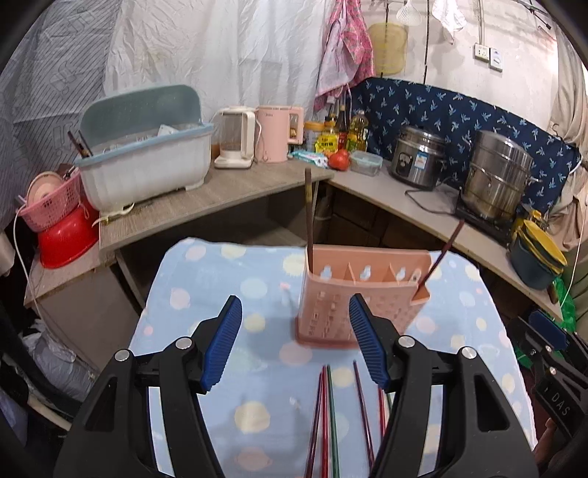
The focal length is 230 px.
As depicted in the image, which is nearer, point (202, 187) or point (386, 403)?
point (386, 403)

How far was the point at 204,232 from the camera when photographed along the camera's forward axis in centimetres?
100.6

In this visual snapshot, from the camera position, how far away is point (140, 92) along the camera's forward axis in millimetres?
426

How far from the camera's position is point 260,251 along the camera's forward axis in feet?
1.554

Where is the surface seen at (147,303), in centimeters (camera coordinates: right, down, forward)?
(-27.1, 12.0, 34.4)

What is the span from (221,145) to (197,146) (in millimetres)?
297

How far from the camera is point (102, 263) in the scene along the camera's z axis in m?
0.422

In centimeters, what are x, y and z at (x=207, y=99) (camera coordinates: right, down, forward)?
(-33.4, -53.5, 69.9)

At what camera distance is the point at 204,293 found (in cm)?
37.5

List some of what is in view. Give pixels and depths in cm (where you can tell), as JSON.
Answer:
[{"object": "steel pot", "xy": [496, 177]}, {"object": "dish rack", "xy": [147, 154], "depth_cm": 43.9}, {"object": "rice cooker", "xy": [417, 156], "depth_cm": 81.6}, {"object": "pink slotted utensil holder", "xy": [380, 300], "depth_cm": 25.1}, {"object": "blue spotted cloth", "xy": [235, 279], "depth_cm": 40.3}]

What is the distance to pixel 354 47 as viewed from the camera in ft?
2.907

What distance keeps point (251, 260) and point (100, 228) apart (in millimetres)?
407

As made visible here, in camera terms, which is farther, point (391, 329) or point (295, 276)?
point (295, 276)

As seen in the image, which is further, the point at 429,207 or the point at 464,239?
the point at 429,207

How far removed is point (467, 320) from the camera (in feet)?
1.104

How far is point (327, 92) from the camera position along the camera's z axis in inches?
43.14

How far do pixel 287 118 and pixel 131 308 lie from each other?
868 millimetres

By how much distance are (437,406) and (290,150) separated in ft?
3.467
